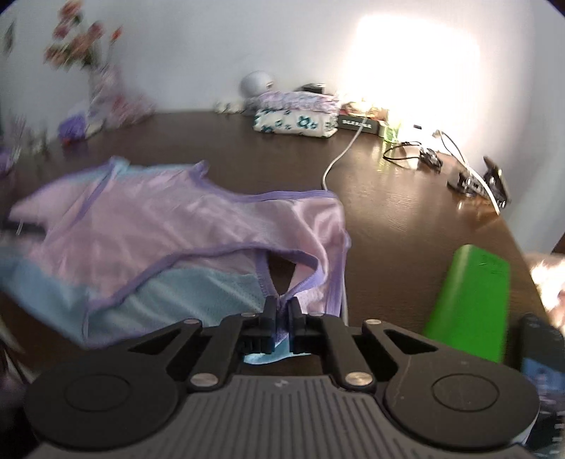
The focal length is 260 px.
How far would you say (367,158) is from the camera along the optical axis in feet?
1.462

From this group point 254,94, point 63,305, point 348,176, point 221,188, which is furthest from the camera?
point 254,94

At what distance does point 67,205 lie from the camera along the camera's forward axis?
287 mm

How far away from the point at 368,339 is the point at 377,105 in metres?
0.722

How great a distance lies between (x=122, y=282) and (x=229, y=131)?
463 mm

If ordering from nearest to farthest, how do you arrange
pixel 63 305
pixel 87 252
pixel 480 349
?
pixel 480 349, pixel 63 305, pixel 87 252

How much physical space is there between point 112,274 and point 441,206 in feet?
1.325

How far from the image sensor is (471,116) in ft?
1.792

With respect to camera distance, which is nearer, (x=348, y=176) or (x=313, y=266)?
(x=313, y=266)

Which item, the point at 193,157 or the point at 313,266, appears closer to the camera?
the point at 313,266

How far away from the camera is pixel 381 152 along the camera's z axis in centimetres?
48.5

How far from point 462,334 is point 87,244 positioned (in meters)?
0.340

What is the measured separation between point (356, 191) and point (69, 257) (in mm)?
355

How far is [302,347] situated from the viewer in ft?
0.319

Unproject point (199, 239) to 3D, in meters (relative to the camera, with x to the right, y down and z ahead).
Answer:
(-0.077, -0.001, 0.236)

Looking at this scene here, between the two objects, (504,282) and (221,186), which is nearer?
(504,282)

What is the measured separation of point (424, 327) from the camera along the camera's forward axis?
17.5 cm

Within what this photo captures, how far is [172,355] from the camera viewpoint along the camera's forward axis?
65 mm

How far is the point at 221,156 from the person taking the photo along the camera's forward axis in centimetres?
42.3

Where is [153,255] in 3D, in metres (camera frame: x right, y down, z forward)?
(-0.117, 0.014, 0.217)

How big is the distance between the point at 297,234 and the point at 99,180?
343 millimetres

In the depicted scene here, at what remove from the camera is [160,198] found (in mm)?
291

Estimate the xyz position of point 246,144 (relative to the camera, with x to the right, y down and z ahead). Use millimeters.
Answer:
(-70, -180, 475)
